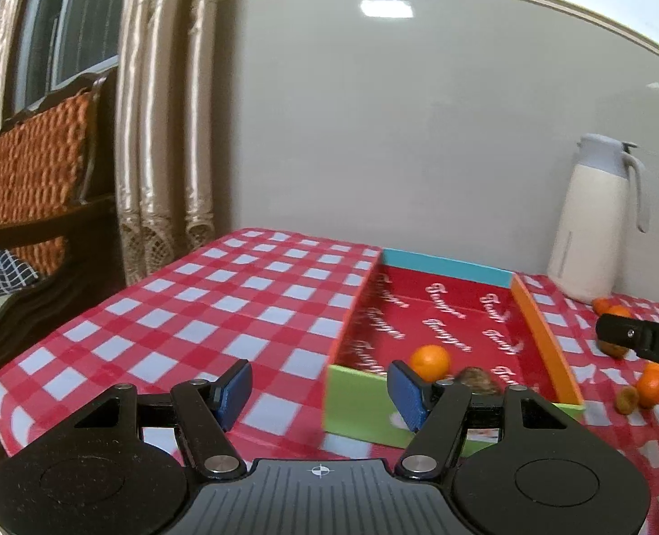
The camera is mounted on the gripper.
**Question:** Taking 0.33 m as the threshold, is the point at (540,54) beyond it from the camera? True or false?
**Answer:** True

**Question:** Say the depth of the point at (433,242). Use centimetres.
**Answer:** 61.6 cm

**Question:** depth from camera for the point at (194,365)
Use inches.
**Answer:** 10.2 in

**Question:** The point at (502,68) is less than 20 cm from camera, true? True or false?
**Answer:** False

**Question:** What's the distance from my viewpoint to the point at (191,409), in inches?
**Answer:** 3.2 in

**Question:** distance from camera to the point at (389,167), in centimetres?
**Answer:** 59.7 cm

